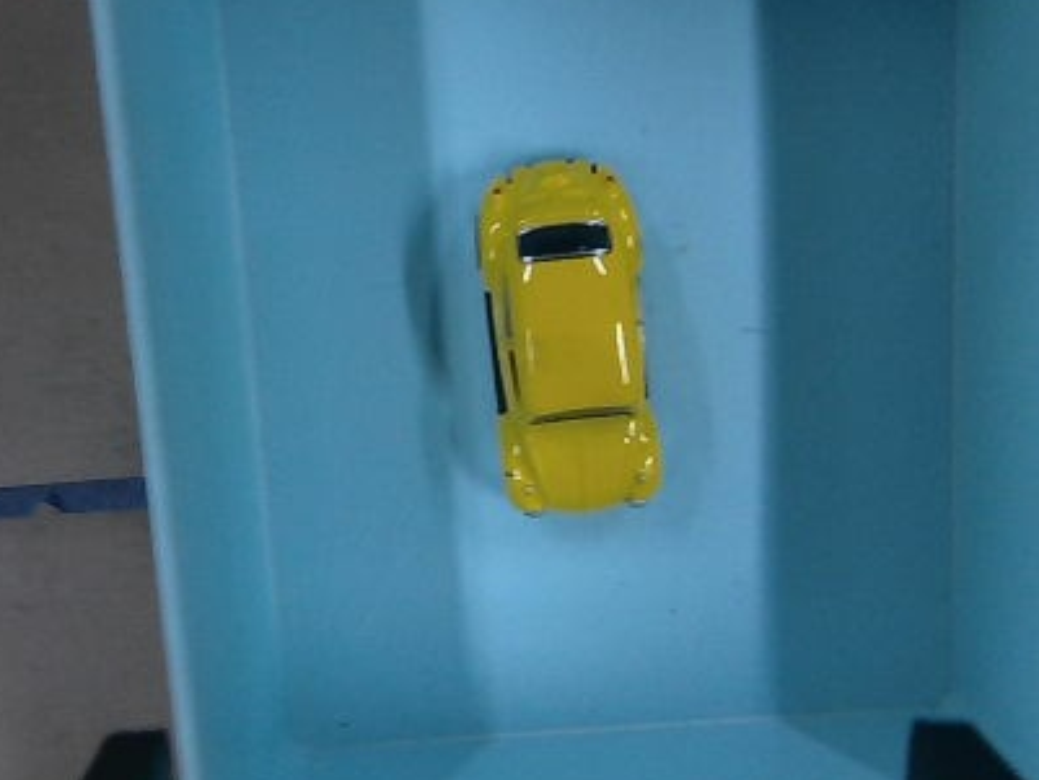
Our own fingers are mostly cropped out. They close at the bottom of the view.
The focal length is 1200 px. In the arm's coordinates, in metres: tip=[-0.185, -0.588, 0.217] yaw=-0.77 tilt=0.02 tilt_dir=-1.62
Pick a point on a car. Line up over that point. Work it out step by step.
Car: pixel (560, 255)
Going straight down, the gripper lands at: (477, 433)
Gap right in the image ~ 0.022 m
Gap up in the image ~ 0.058 m
Image right, in the arm's axes = (cos(yaw), sin(yaw)) = (cos(-0.77), sin(-0.77)) = (0.718, -0.696)
Image up, in the arm's axes = (-sin(yaw), cos(yaw)) = (0.696, 0.718)
Move = gap right * image right + gap up * image up = 0.022 * (0.718, -0.696) + 0.058 * (0.696, 0.718) = (0.056, 0.026) m
New position = tip + move = (-0.185, -0.588) + (0.056, 0.026) = (-0.129, -0.562) m
Distance to move = sqrt(0.056**2 + 0.026**2) = 0.062 m
Lined up to begin with (within 0.02 m)? 0.062 >= 0.02, so no
